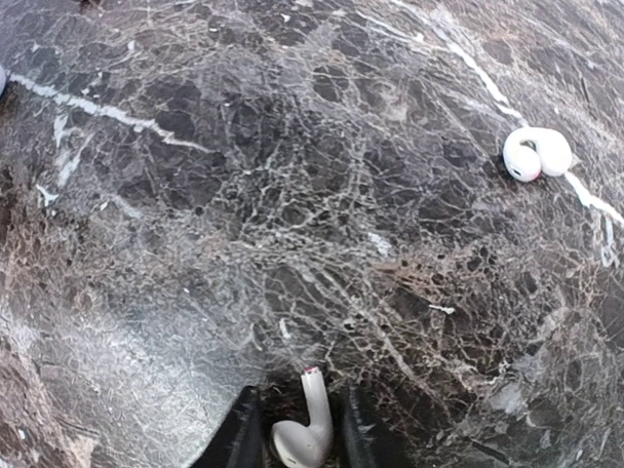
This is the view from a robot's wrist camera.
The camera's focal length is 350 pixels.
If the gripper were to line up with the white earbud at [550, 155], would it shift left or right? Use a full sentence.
Relative to the end effector, the white earbud at [550, 155] falls on the right.
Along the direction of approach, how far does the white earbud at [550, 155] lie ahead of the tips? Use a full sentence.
Along the tool axis, the white earbud at [550, 155] sits beyond the tool tip by 0.042m.
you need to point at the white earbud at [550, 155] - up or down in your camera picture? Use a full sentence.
For the fingers to point right at the white earbud at [550, 155], the wrist-cam view says move up.
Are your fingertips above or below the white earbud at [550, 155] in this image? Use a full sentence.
In the image, the fingertips are below the white earbud at [550, 155].
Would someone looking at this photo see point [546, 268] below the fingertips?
No.
